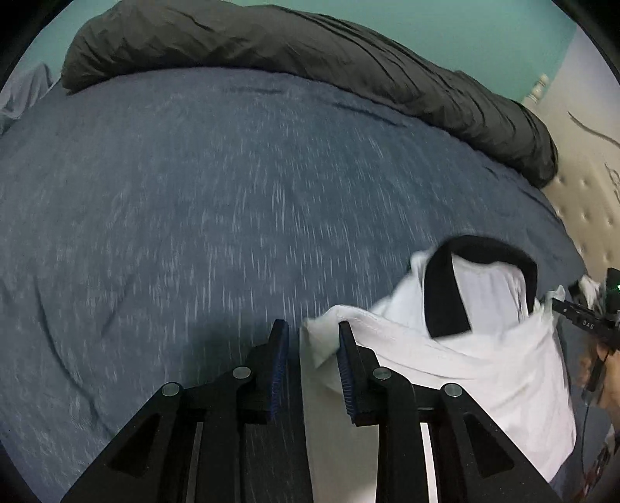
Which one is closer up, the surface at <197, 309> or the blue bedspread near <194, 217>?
The surface at <197, 309>.
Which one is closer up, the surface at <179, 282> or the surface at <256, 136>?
The surface at <179, 282>.
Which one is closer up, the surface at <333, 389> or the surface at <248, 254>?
The surface at <333, 389>.
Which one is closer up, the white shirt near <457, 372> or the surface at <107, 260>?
The surface at <107, 260>.
